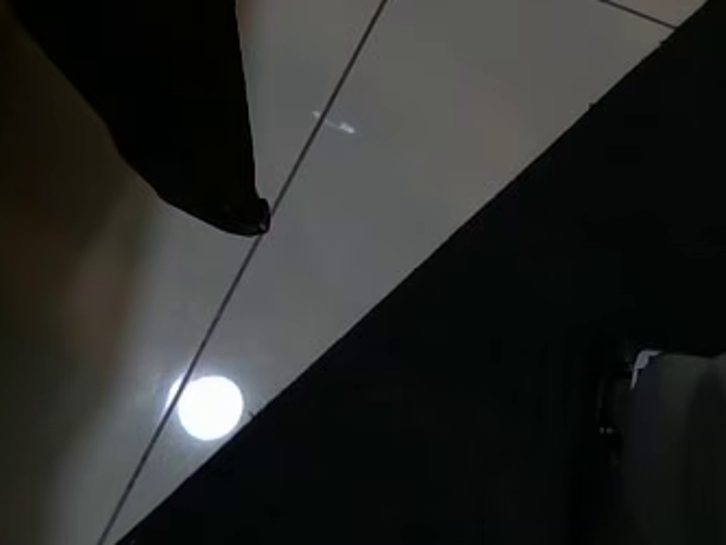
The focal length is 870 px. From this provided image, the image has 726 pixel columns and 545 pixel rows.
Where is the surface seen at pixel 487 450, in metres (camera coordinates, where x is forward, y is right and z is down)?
(0.586, 0.085, 0.122)

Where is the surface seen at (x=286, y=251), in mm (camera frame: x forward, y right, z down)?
(647, -55, -15)

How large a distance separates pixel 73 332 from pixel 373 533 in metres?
0.257

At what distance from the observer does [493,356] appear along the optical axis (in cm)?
61.0

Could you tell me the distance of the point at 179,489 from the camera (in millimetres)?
588

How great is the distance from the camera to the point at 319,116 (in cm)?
68.5

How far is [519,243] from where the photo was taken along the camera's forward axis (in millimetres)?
643

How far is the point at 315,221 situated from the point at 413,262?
3.13 inches

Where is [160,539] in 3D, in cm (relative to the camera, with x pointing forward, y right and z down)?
(57.7, -13.3, 17.6)

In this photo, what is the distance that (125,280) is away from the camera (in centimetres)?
64.8

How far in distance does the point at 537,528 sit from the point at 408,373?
138mm

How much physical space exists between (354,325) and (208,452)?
133 mm

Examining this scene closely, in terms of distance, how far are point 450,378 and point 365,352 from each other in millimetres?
63

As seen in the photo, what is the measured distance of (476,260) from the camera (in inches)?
25.12

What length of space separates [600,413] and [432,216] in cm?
18.9

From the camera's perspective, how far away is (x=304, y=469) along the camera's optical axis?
23.23 inches

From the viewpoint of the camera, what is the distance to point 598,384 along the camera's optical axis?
596mm

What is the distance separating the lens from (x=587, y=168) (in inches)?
26.15
